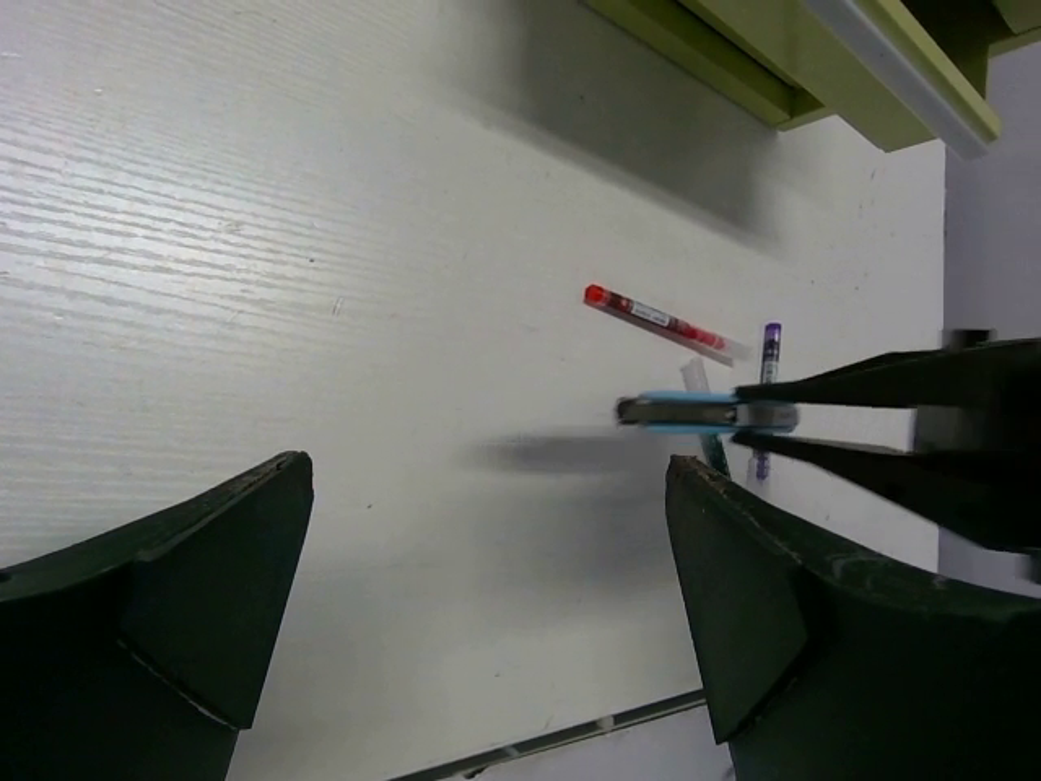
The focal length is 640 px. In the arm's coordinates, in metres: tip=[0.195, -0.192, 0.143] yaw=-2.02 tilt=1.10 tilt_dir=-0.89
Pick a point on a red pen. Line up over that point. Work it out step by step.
Red pen: pixel (597, 296)
Where the gripper would land: (283, 451)
Offset right in the picture ≈ 0.165 m
Offset up in the picture ≈ 0.079 m
Picture right, in the arm's axes = (cos(yaw), sin(yaw)) = (cos(-2.02), sin(-2.02)) = (-0.434, -0.901)
Picture up, in the arm's axes = (-sin(yaw), cos(yaw)) = (0.901, -0.434)
Move = offset right × picture right + offset up × picture up = 0.165 × (-0.434, -0.901) + 0.079 × (0.901, -0.434) = (0.000, -0.183) m
Goal = tip + move = (0.195, -0.192) + (0.000, -0.183) = (0.195, -0.375) m
Distance to move = √(0.000² + (-0.183)²) = 0.183 m
Already lined up (within 0.02 m)? 0.183 ≥ 0.02, so no
